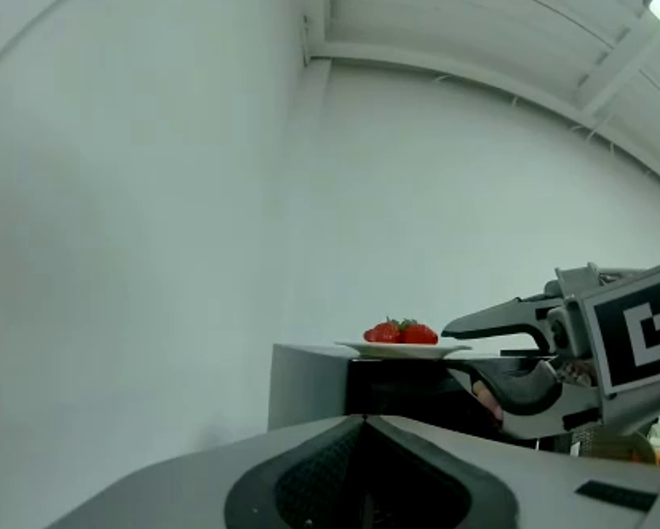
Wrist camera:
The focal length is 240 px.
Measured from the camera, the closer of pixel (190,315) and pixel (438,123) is pixel (190,315).
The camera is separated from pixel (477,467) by 4.8 cm.
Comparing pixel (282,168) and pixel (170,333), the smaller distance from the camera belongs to pixel (170,333).
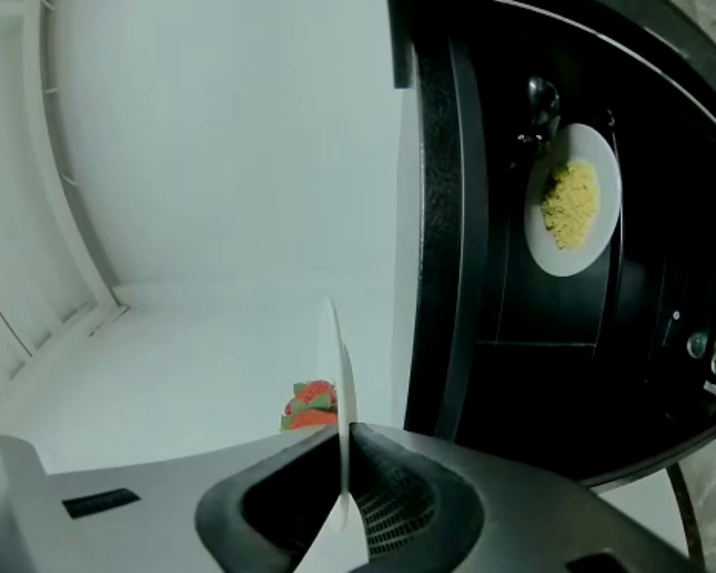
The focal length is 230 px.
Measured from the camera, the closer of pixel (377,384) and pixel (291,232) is pixel (377,384).
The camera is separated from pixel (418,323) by 12.6 cm.
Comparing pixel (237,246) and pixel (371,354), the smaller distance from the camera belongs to pixel (371,354).
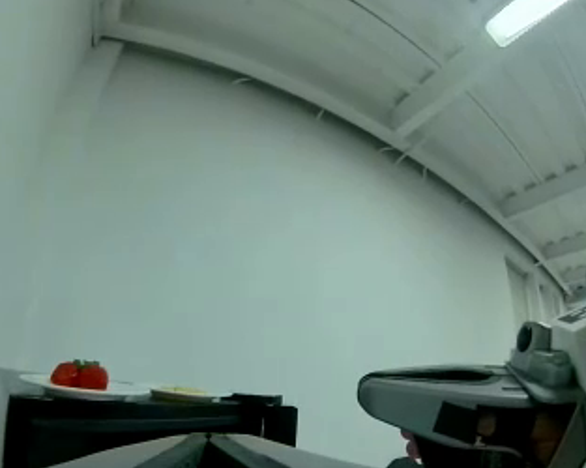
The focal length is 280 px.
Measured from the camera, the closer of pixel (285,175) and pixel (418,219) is pixel (285,175).
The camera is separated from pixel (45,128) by 86.0 cm.
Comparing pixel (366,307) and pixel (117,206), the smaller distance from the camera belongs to pixel (117,206).
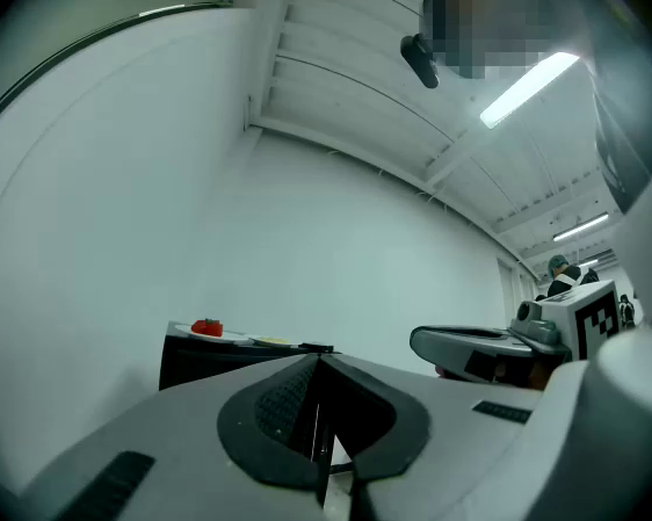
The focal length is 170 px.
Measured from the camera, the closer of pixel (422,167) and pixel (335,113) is pixel (335,113).
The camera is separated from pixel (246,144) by 127.6 cm.
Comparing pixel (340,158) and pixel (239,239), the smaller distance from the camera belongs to pixel (239,239).
